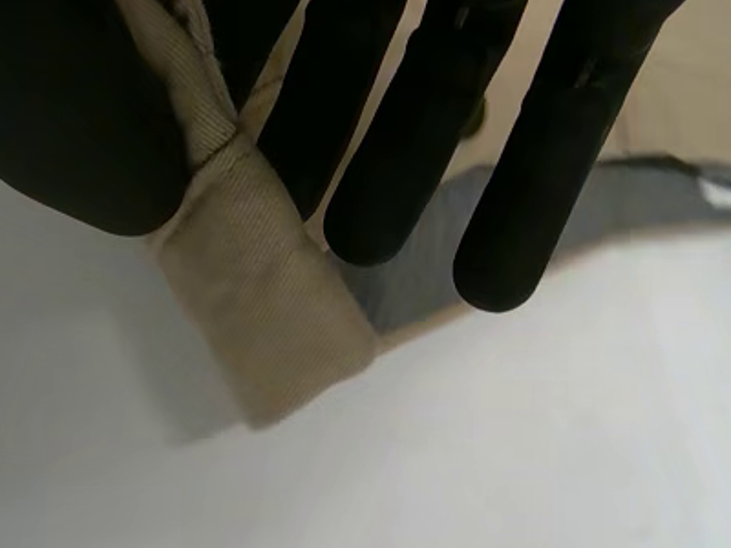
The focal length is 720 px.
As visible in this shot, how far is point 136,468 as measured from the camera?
20.7cm

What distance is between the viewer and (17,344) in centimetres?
19.5

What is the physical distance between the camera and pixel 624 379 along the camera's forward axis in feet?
0.929

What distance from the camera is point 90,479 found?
0.202 metres

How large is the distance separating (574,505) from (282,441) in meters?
0.116

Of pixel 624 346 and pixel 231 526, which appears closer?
pixel 231 526

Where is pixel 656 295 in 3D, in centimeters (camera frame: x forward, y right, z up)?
(29.2, 11.1, -0.8)

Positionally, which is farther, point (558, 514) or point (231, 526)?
point (558, 514)

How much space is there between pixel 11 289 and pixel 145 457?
63mm

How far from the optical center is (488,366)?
0.259m

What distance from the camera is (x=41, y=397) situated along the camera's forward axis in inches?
7.75

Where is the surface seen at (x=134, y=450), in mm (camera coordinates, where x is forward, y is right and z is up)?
(207, -69, -53)

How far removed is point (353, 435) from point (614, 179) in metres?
0.142

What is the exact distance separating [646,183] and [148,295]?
19.6 centimetres

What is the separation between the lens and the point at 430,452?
24.8 cm

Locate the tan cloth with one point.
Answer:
(271, 282)

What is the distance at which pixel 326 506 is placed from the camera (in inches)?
9.12
